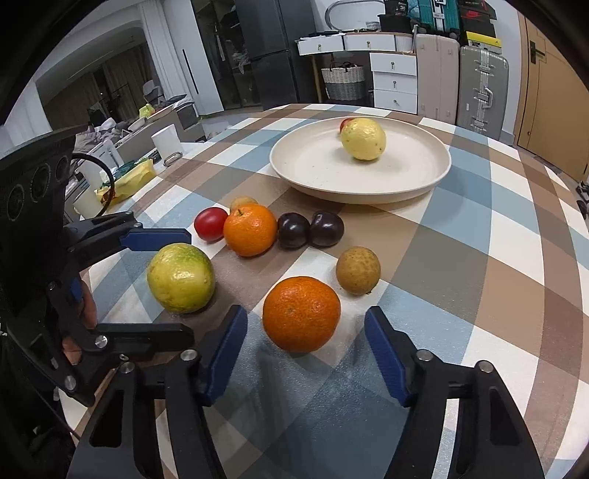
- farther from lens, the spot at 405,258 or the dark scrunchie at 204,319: not in the image
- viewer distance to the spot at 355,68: 1.414 m
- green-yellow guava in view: true
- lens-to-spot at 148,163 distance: 0.586 m
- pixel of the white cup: 168,142
